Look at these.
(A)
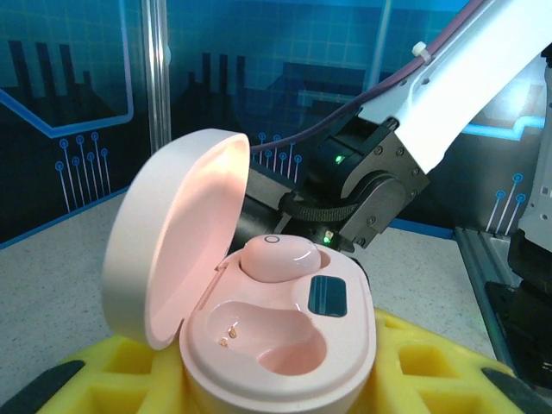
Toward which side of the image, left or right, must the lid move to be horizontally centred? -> right
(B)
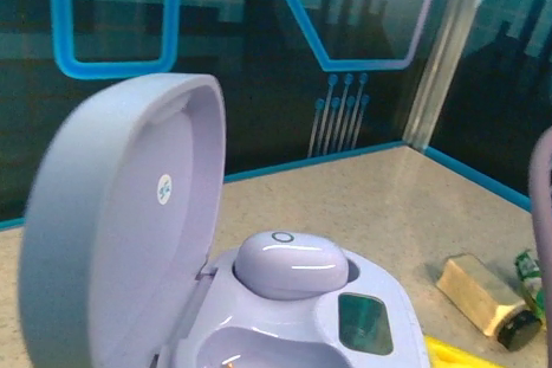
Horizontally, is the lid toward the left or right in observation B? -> right
